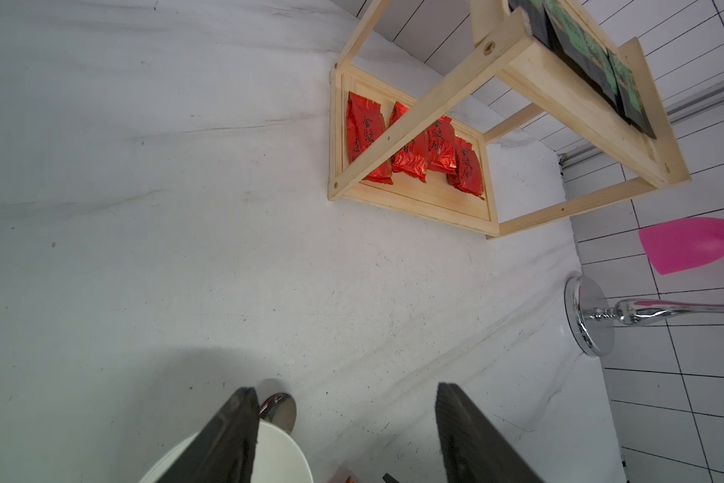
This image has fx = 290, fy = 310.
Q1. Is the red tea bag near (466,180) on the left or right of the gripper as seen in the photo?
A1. right

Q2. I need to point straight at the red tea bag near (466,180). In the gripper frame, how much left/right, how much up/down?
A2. 18.2 cm right, then 3.4 cm down

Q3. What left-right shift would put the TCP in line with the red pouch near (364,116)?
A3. 3.0 cm right

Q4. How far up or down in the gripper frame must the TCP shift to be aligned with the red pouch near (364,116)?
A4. 5.1 cm up

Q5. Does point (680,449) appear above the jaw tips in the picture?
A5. no

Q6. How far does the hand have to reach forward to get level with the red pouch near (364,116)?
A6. 29.6 cm

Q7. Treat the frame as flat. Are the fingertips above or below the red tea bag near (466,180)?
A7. below

